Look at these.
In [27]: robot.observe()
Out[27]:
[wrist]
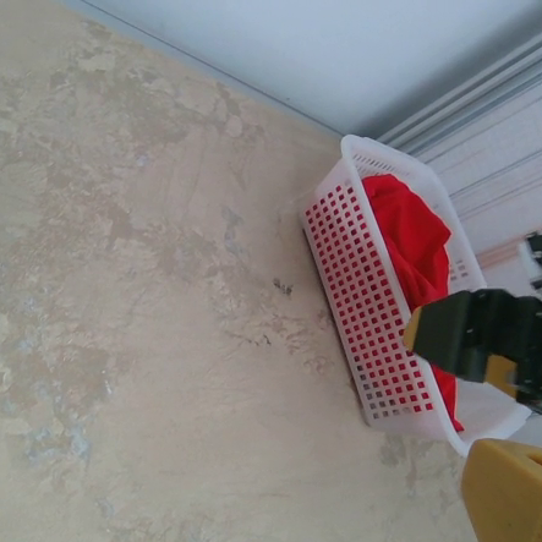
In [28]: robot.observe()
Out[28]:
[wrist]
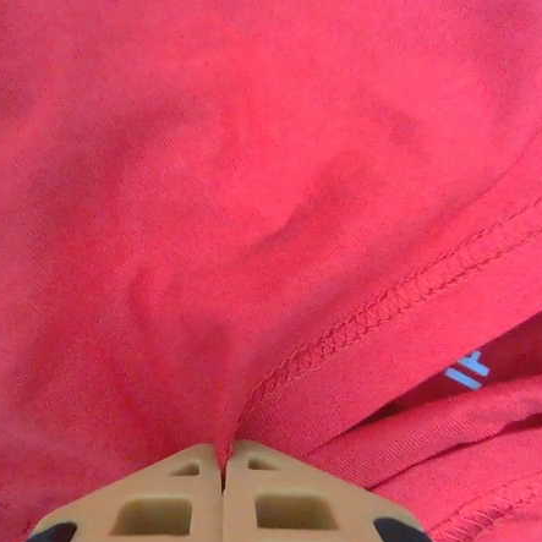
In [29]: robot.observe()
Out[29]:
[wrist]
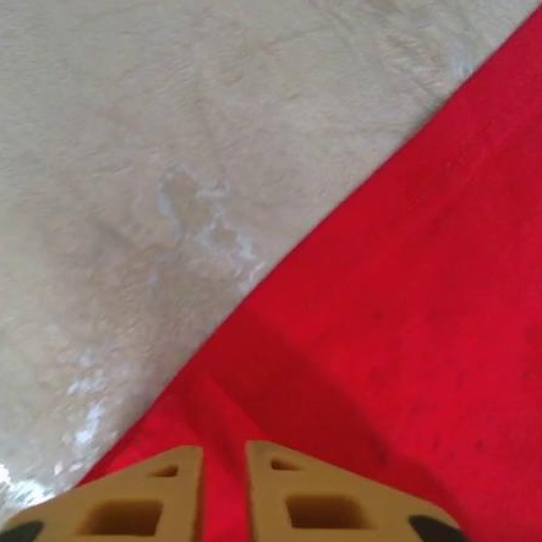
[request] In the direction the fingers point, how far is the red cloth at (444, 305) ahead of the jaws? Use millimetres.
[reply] 54 millimeters
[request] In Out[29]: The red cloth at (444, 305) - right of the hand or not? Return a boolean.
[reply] True
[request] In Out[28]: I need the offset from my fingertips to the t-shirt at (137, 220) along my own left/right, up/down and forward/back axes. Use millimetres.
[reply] Left by 19 millimeters, up by 40 millimeters, forward by 32 millimeters
